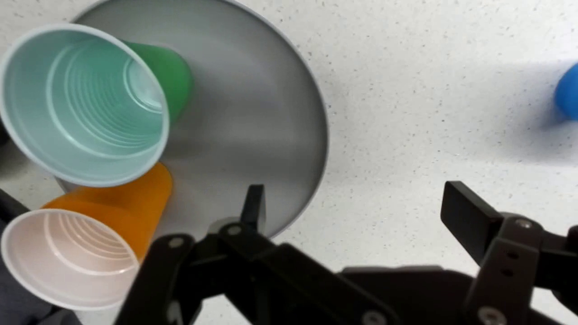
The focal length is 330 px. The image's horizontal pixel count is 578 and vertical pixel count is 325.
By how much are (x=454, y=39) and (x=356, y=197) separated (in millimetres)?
175

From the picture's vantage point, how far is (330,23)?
0.924 ft

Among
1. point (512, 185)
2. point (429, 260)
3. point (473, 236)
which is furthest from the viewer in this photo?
point (429, 260)

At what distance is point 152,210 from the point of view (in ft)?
0.88

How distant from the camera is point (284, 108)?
1.011 ft

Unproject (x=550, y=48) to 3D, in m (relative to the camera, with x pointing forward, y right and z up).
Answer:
(0.295, 0.231, 0.098)

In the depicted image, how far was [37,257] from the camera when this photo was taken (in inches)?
9.29

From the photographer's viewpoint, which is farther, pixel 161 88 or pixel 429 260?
pixel 429 260

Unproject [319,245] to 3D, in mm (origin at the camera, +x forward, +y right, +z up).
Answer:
(380, 32, -100)

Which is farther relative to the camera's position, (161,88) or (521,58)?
(521,58)

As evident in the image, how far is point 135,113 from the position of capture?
0.28 metres

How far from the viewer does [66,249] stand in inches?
10.10

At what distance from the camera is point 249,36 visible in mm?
280

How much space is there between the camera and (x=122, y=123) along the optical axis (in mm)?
259

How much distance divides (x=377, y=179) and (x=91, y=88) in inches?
10.53

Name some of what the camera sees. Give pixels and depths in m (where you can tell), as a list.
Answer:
- orange cup (135,202): 0.252 m
- grey plate (271,136): 0.319 m
- green cup (174,79)

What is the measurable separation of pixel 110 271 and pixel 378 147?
26.3 cm

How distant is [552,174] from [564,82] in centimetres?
10.1
